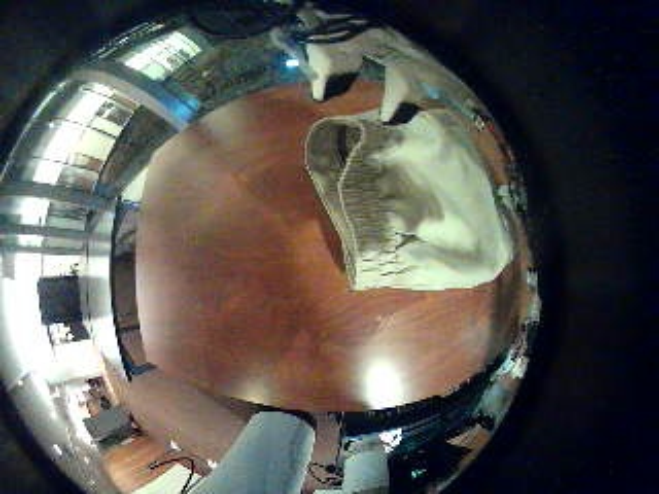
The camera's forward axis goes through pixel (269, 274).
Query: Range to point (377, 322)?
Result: 14.6cm
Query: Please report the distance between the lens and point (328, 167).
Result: 12.2cm
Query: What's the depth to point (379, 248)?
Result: 9.9cm
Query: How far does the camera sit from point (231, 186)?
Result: 21.5cm
